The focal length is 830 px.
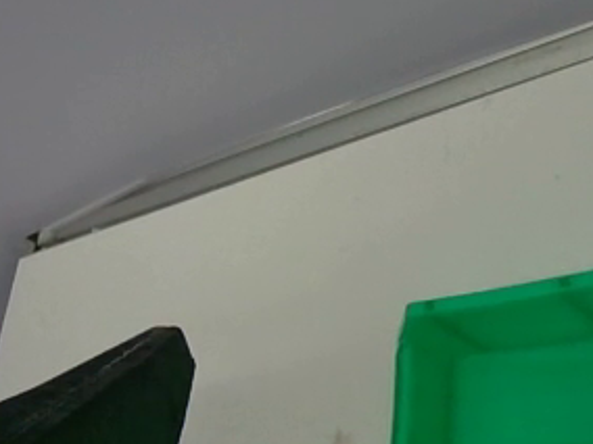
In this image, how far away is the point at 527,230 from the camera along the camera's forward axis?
562mm

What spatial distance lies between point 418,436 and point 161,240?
1.326 feet

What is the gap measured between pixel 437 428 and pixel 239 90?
364 millimetres

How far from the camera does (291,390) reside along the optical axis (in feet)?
2.11

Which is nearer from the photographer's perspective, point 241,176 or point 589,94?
point 589,94

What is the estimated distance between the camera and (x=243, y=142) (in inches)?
32.21

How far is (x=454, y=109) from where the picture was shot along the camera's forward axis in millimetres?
657

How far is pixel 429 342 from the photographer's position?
0.53 meters

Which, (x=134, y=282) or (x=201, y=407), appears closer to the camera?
(x=201, y=407)

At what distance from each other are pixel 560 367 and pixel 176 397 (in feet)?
1.33

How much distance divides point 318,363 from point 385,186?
0.501 ft

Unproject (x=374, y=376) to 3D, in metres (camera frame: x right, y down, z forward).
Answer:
(0.058, 0.113, 0.598)

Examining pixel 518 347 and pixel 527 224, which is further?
pixel 527 224

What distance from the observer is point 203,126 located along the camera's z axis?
80.5 centimetres

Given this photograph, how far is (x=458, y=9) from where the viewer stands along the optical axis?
62.3cm

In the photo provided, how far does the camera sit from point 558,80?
60.1 centimetres

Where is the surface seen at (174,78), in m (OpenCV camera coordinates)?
(-0.103, -0.125, 0.742)
